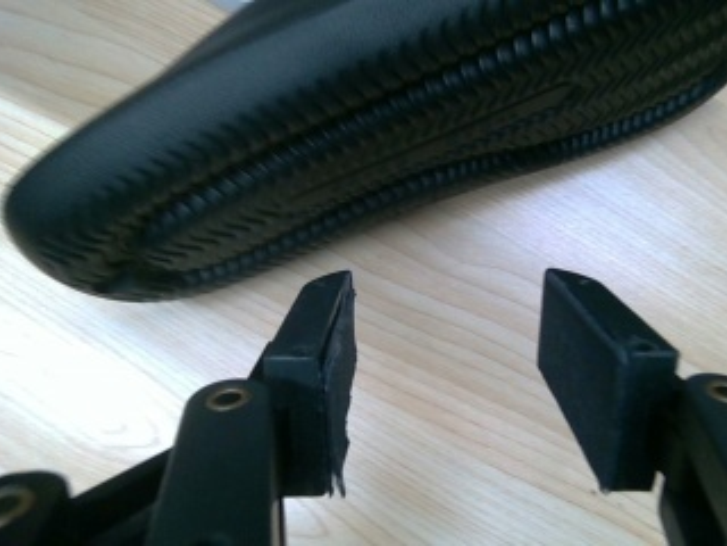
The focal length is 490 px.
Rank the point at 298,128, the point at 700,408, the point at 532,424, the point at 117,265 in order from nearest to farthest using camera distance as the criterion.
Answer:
the point at 700,408 < the point at 298,128 < the point at 117,265 < the point at 532,424

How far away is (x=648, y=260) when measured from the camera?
8.05 inches

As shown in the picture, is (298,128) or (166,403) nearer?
(298,128)

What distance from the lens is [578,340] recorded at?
8.4 centimetres

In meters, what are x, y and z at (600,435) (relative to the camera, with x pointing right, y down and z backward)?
(0.038, 0.026, -0.076)

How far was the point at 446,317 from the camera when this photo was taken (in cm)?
20.5

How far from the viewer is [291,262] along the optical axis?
8.34 inches

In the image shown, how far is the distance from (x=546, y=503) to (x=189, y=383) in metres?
0.152

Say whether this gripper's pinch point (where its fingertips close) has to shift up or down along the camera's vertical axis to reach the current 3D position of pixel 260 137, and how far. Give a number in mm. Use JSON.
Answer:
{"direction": "up", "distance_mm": 44}

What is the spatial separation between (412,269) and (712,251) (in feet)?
0.436

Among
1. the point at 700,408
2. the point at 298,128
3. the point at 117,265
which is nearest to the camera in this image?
the point at 700,408

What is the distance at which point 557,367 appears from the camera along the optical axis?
0.307ft

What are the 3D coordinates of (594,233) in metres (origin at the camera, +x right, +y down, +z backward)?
(0.101, -0.017, -0.208)

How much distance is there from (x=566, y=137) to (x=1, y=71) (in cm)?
24.6

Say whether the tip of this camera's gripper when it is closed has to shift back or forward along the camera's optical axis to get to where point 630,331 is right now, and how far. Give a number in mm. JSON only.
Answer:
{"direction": "back", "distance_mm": 38}

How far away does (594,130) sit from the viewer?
0.189 meters

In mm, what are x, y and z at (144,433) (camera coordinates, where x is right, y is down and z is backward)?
(-86, 64, -203)

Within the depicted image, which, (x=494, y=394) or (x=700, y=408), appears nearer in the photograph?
(x=700, y=408)

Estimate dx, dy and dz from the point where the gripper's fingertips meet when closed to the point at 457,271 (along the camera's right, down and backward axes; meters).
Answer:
(0.021, -0.009, -0.097)

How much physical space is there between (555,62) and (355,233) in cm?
10.4

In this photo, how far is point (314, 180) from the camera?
0.156 meters

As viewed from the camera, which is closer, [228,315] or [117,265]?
[117,265]

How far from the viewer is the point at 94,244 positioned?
150mm

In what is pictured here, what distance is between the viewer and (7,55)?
233 millimetres

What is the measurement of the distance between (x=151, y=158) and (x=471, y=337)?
0.442 ft

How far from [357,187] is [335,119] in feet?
0.100

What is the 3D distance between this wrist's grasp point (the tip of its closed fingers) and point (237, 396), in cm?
5.5
